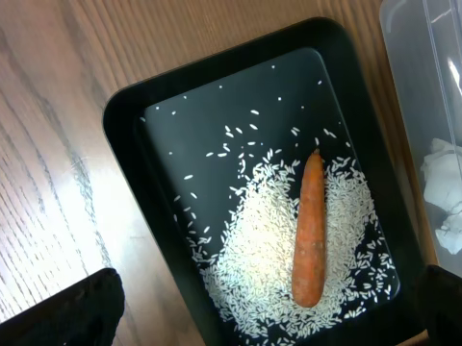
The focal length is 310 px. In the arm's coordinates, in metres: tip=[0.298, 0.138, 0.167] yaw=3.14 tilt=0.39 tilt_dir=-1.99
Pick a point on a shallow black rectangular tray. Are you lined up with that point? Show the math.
Shallow black rectangular tray: at (289, 75)
Spot straight below the gripper: (231, 192)
Offset right in the image ≈ 0.048 m
Offset up in the image ≈ 0.099 m
Image right, in the arm's axes = (cos(yaw), sin(yaw)) = (cos(3.14), sin(3.14)) = (-1.000, 0.002)
Image up, in the arm's axes = (-sin(yaw), cos(yaw)) = (-0.002, -1.000)
Move = offset right × image right + offset up × image up = 0.048 × (-1.000, 0.002) + 0.099 × (-0.002, -1.000) = (-0.048, -0.099) m
Goal = tip + move = (0.298, 0.138) + (-0.048, -0.099) = (0.250, 0.039) m
Length of the move = √((-0.048)² + (-0.099)²) = 0.110 m
Lined up (within 0.02 m)? 0.110 ≥ 0.02, so no
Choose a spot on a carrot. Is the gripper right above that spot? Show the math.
Carrot: at (310, 250)
Spot straight below the gripper: (231, 192)
Offset right in the image ≈ 0.062 m
Offset up in the image ≈ -0.045 m
Image right, in the arm's axes = (cos(yaw), sin(yaw)) = (cos(3.14), sin(3.14)) = (-1.000, 0.002)
Image up, in the arm's axes = (-sin(yaw), cos(yaw)) = (-0.002, -1.000)
Move = offset right × image right + offset up × image up = 0.062 × (-1.000, 0.002) + (-0.045) × (-0.002, -1.000) = (-0.062, 0.045) m
Goal = tip + move = (0.298, 0.138) + (-0.062, 0.045) = (0.236, 0.183) m
Length of the move = √((-0.062)² + 0.045²) = 0.077 m
Lined up (within 0.02 m)? 0.077 ≥ 0.02, so no
